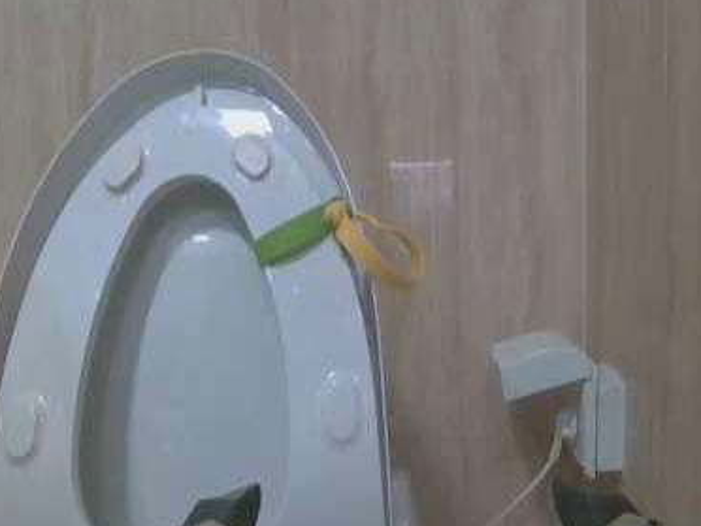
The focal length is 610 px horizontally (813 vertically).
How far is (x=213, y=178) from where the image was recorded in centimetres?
59.9

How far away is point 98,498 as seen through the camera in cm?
58.9

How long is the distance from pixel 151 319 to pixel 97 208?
9.5 centimetres

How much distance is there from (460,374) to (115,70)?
1.952ft

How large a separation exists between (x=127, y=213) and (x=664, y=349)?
1.838 feet

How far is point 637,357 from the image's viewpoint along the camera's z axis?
27.24 inches

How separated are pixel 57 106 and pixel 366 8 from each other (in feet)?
1.50

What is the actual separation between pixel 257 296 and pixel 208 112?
0.14m

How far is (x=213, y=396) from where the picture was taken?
607 mm

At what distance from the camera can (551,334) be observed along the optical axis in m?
0.86

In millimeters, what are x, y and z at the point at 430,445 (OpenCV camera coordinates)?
(118, 201, 873)

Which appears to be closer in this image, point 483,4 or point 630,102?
point 630,102

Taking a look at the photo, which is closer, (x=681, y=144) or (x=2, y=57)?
(x=681, y=144)

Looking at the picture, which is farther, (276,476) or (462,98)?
(462,98)

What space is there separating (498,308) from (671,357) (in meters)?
0.29

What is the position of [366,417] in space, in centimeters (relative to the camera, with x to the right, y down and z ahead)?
(1.5, 10.4, 53.9)

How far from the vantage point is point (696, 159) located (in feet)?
1.85

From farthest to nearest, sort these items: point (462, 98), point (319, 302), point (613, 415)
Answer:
point (462, 98) > point (613, 415) > point (319, 302)

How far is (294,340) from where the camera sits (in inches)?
22.02

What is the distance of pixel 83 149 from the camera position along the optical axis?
2.032ft

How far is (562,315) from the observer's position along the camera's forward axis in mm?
869

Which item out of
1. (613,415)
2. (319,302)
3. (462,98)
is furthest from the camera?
(462,98)

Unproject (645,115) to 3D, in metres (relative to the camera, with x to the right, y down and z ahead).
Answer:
(0.335, -0.125, 0.677)
